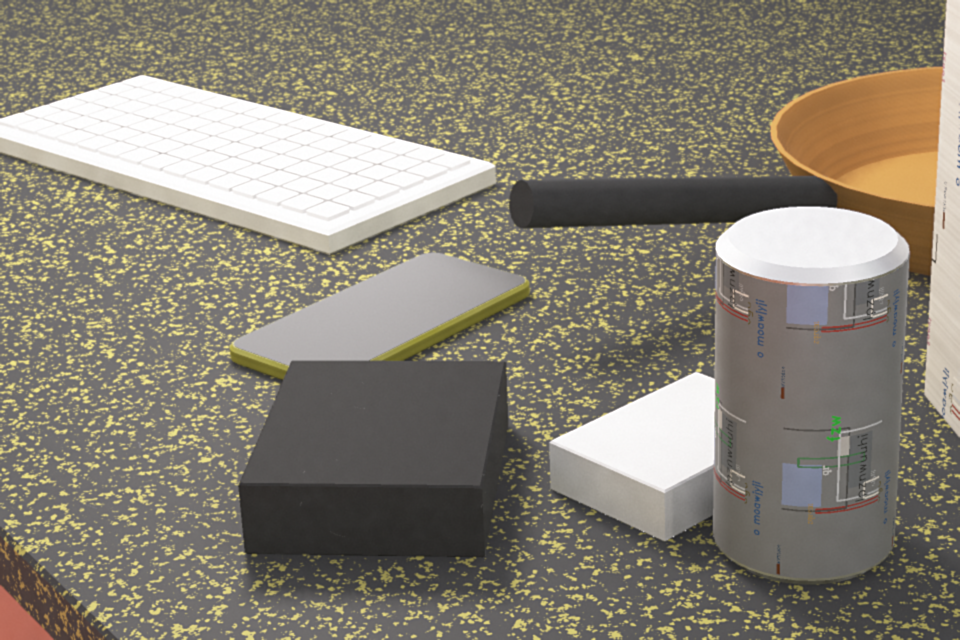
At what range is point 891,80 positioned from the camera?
1122 millimetres

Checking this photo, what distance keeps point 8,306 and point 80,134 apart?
0.217 metres

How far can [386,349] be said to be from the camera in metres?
0.892

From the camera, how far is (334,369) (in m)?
0.822

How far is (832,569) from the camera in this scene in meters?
0.704

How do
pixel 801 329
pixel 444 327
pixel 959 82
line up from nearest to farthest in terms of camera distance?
pixel 801 329 < pixel 959 82 < pixel 444 327

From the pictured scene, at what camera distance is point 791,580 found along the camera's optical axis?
2.322 feet

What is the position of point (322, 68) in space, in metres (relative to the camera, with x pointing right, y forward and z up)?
(-0.106, 1.335, 0.169)

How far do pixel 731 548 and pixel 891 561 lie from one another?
59 millimetres

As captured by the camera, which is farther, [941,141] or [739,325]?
[941,141]

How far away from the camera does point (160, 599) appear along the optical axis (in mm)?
718

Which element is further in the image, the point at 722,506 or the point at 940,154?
the point at 940,154

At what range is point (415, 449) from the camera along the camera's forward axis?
0.753 m

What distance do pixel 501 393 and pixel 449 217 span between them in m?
0.278

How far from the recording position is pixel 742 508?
0.707 m

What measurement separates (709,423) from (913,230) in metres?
0.218

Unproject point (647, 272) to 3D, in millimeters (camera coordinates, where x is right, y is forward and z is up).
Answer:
(83, 985, 23)
